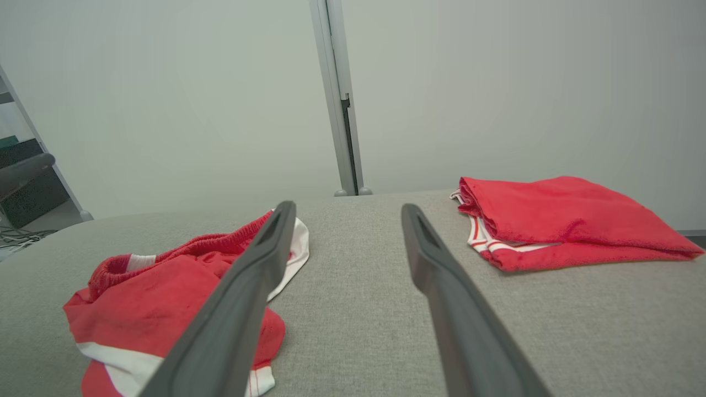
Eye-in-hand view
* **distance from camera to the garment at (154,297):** 20 cm
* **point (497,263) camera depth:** 26 cm
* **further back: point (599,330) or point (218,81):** point (218,81)
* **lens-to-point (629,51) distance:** 53 cm
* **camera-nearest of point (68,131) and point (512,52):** point (512,52)
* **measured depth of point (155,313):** 19 cm
